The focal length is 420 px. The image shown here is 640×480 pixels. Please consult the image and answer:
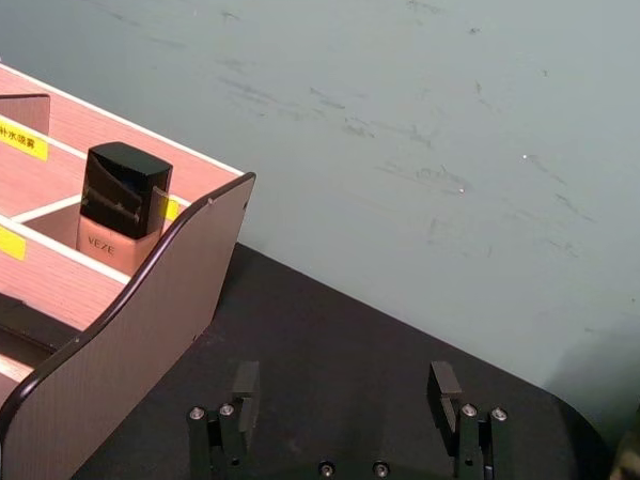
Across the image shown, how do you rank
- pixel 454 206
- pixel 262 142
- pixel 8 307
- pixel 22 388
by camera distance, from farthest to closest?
pixel 262 142, pixel 454 206, pixel 8 307, pixel 22 388

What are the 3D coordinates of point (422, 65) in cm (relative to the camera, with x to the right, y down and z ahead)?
(9.2, -15.7, 37.7)

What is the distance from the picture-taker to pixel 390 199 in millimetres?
427

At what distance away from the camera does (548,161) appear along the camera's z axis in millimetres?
373

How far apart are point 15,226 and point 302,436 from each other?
0.21 m

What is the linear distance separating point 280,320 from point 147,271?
0.20 metres

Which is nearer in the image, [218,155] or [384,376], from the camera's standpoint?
[384,376]

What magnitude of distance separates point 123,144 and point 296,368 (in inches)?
8.29

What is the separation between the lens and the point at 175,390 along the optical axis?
285 millimetres

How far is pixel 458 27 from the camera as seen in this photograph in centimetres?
35.8

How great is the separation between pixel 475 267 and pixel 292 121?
23.9 centimetres

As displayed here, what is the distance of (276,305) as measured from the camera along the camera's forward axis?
15.93 inches

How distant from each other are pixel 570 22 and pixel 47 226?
40.7 centimetres

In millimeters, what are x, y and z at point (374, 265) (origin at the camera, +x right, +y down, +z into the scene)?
(59, 28, 456)

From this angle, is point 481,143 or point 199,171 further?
point 481,143

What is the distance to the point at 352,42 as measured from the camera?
38.7 centimetres

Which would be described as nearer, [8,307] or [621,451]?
[8,307]

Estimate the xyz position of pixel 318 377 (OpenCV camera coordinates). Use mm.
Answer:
(-1, 112, 340)

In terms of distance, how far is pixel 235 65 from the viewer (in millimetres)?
426

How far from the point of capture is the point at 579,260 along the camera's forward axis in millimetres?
394

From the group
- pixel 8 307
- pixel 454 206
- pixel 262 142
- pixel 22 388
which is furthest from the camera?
pixel 262 142

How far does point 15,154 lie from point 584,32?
0.43 metres

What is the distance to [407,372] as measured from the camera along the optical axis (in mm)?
382
